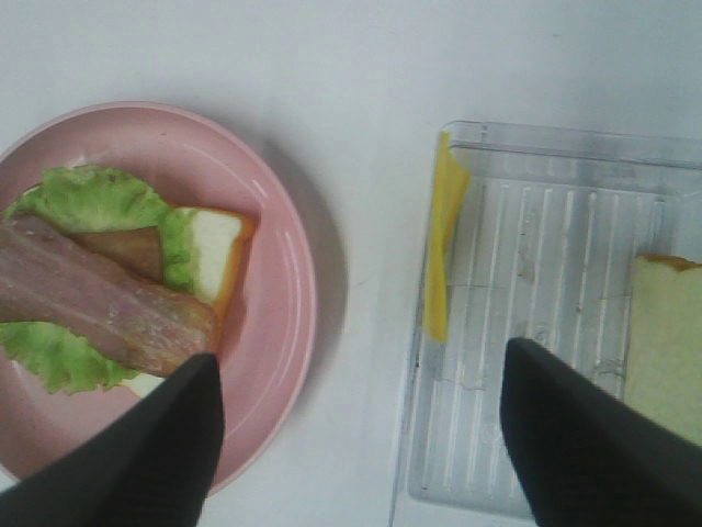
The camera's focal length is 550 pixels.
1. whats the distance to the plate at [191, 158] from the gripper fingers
approx 216 mm
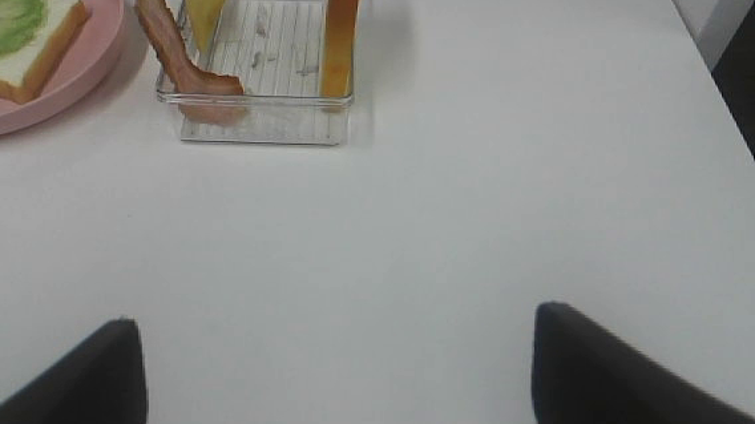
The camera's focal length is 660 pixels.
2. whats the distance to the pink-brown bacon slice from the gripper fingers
approx 367 mm
